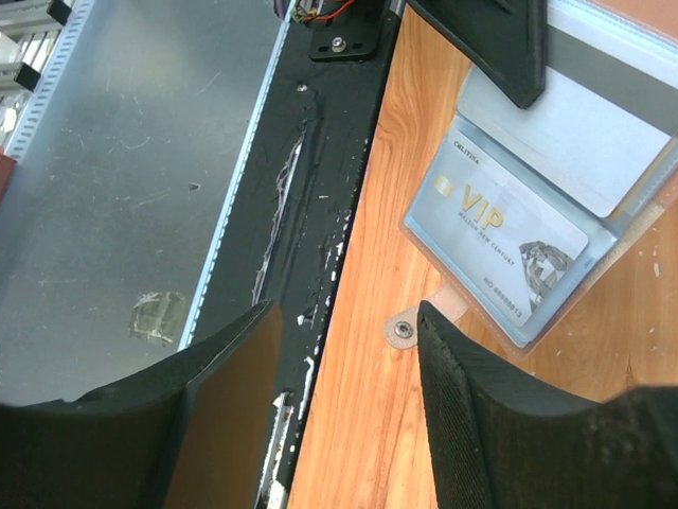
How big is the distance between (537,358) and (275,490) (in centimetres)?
20.2

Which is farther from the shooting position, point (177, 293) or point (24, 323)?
point (24, 323)

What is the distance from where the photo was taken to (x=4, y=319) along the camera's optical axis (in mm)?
497

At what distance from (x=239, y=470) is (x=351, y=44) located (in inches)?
15.77

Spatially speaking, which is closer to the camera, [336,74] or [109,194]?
[336,74]

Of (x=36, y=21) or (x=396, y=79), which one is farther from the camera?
(x=36, y=21)

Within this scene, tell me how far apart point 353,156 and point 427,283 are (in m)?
0.132

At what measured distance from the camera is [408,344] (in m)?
0.318

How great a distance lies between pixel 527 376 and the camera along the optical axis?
8.5 centimetres

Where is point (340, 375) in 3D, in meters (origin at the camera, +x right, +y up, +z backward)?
(0.002, -0.088, -0.331)

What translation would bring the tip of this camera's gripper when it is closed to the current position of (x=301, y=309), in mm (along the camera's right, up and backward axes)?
(-31, -24, -213)

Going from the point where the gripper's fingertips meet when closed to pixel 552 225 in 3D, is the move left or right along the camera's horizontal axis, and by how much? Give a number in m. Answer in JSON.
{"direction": "right", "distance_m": 0.086}

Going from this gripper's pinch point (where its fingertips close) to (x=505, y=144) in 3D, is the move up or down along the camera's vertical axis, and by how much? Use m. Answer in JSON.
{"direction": "up", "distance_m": 0.066}

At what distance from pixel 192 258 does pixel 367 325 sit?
0.595ft

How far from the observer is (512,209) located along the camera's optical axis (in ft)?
0.649

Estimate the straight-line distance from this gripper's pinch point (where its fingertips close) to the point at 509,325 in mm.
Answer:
97

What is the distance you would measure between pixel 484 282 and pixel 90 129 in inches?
20.34

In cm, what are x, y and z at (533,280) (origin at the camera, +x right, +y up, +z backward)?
(8.4, -1.1, -19.3)

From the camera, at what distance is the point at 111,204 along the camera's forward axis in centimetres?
48.9

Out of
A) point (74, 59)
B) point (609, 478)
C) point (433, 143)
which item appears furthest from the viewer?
point (74, 59)

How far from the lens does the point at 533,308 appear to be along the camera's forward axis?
195 mm

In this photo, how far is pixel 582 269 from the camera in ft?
0.577

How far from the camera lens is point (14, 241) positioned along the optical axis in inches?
21.05

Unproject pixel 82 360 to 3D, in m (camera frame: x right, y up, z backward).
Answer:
(-0.238, -0.098, -0.434)

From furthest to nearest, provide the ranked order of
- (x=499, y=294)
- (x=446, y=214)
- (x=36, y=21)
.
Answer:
(x=36, y=21)
(x=446, y=214)
(x=499, y=294)

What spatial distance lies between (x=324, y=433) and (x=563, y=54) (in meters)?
0.271

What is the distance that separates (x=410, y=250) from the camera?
34.0 centimetres
